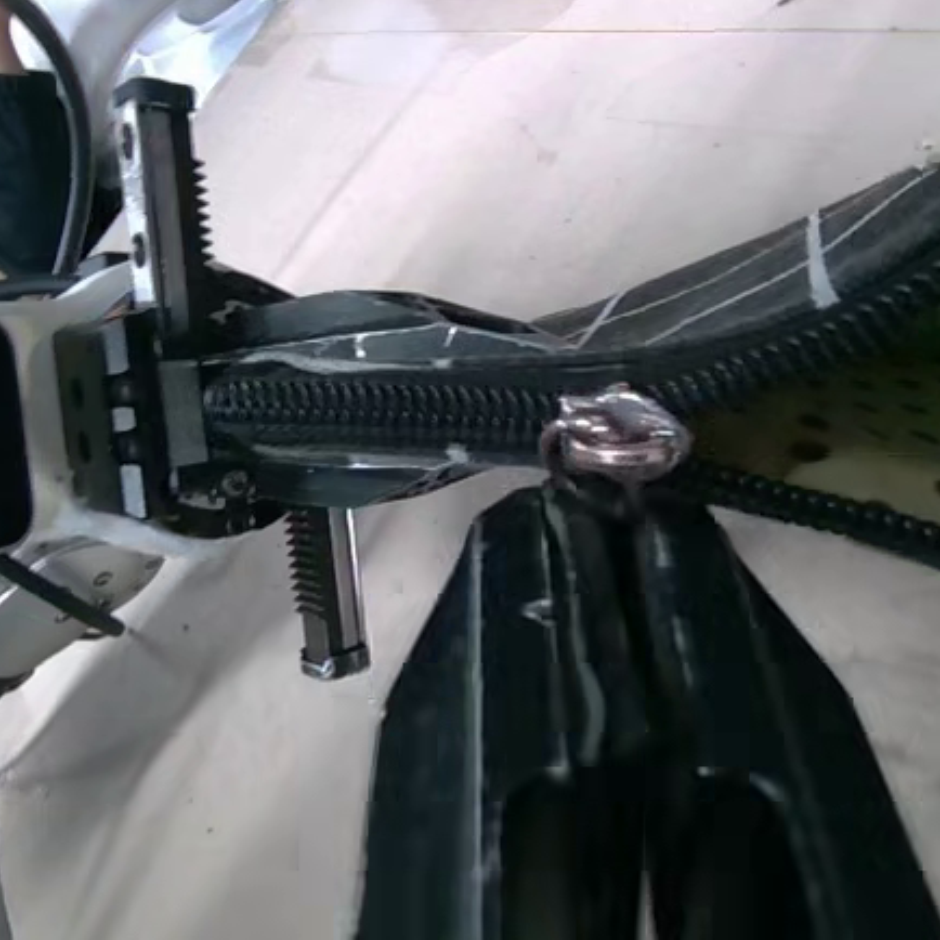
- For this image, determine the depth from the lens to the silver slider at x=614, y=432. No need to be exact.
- 8 cm
